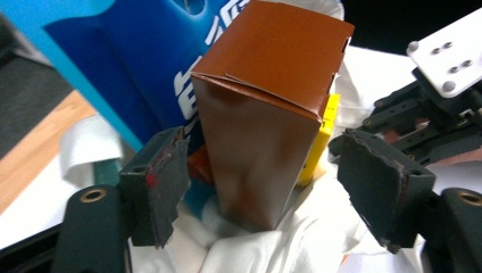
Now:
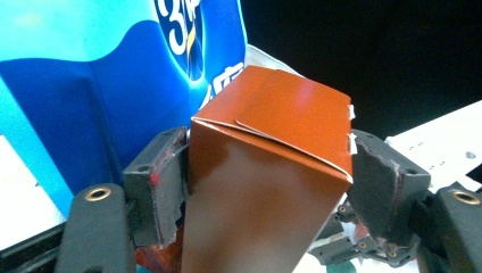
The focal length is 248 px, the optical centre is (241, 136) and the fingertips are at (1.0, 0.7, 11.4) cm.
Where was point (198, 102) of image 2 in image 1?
[204, 35]
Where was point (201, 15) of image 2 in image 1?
out of view
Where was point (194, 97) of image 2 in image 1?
[200, 31]
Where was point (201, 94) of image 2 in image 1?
[207, 26]
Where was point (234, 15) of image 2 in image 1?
out of view
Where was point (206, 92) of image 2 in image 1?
[212, 23]
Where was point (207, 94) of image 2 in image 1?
[214, 26]
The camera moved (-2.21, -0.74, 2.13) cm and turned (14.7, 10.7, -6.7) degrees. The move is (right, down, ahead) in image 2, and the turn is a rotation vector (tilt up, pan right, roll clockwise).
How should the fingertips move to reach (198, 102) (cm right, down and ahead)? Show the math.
In image 1: (204, 35)
Lens distortion: small
Corrected for the turn = (204, 35) rotated by (-14.7, -10.7, 6.7) degrees = (167, 95)
Shift in x = 167 - 198 = -31 px
Pixels from centre = 167 - 241 = -74 px
Depth = (focal length * move right - pixels from centre * move ahead) / shift = (248 * (-2.21) - (-74) * 2.13) / (-31) = (-548.08 - (-157.62)) / (-31) = -390.46 / (-31) = 12.6 cm
Right of the camera = (x - centre x) * depth / focal length = (198 - 241) * 12.6 / 248 = -2.2 cm
Down from the camera = (y - centre y) * depth / focal length = (102 - 136) * 12.6 / 248 = -1.7 cm
Offset = (right, down, depth) - fingertips = (-2.2, -1.7, 12.6) - (1.0, 0.7, 11.4) = (-3.2, -2.4, 1.2) cm
Is that point where the fingertips would close? no
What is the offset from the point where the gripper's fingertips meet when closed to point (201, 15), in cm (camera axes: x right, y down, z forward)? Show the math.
In image 1: out of view, so can't triangulate
Estimated depth ~ 14.7 cm
Right of the camera = (x - centre x) * depth / focal length = (201 - 241) * 14.7 / 248 = -2.4 cm
Down from the camera = (y - centre y) * depth / focal length = (15 - 136) * 14.7 / 248 = -7.2 cm
Offset = (right, down, depth) - fingertips = (-2.4, -7.2, 14.7) - (1.0, 0.7, 11.4) = (-3.4, -7.9, 3.3) cm
Is that point where the fingertips would close? no
